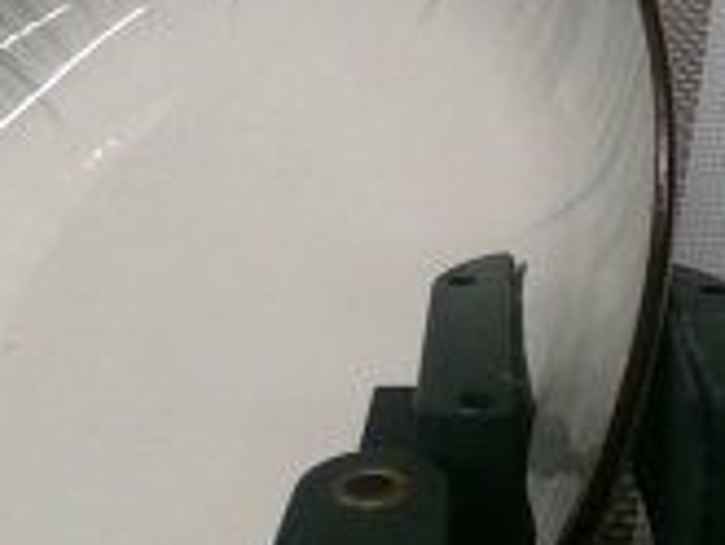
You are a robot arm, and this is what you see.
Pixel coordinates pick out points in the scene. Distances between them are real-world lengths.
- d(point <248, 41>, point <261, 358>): 5.9 centimeters
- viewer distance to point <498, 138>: 13.4 centimeters
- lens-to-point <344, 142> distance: 16.2 centimeters
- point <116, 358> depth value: 17.4 centimeters
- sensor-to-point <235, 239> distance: 17.0 centimeters
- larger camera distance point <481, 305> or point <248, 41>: point <248, 41>
